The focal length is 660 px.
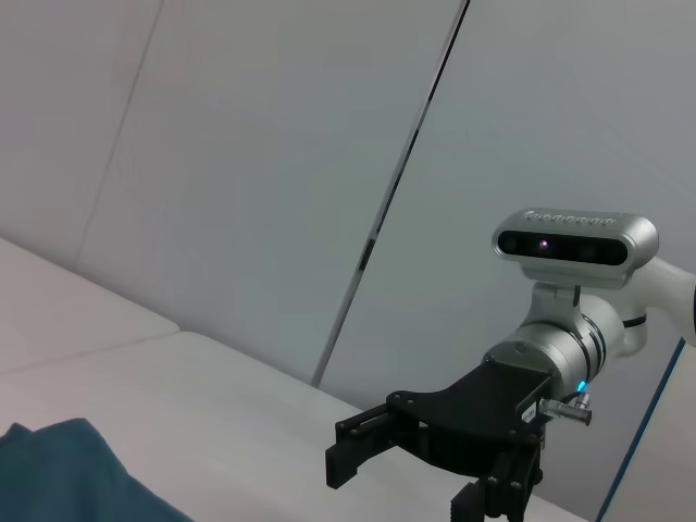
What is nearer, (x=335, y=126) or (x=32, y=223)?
(x=335, y=126)

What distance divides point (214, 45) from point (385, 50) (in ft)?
0.728

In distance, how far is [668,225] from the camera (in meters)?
0.711

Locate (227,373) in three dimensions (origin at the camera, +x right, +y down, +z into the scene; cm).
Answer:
(-12.9, 12.4, 75.7)

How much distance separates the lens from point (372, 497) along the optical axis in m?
0.594

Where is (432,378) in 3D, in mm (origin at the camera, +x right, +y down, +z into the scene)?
(109, 136, 792)

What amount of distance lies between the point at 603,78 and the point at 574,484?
1.482ft

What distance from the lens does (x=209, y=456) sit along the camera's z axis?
55.6 centimetres

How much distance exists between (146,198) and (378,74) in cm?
34.7

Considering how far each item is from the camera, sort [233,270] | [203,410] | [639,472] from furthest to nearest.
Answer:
[233,270]
[639,472]
[203,410]

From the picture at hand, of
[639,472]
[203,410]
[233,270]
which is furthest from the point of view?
[233,270]

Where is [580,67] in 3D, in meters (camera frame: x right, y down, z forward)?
(0.259, -0.214, 0.724)

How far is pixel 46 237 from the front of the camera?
3.052 ft

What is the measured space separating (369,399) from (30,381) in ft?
1.284

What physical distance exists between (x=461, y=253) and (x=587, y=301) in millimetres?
323

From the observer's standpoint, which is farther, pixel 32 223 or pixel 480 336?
pixel 32 223

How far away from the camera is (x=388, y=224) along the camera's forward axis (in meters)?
0.796

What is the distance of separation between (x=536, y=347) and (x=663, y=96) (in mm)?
428

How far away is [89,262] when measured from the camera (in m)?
0.913

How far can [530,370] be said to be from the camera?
40.3cm

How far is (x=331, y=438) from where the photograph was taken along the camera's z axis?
26.92 inches

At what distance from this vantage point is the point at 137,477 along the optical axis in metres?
0.486

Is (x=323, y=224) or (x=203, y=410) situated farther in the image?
(x=323, y=224)
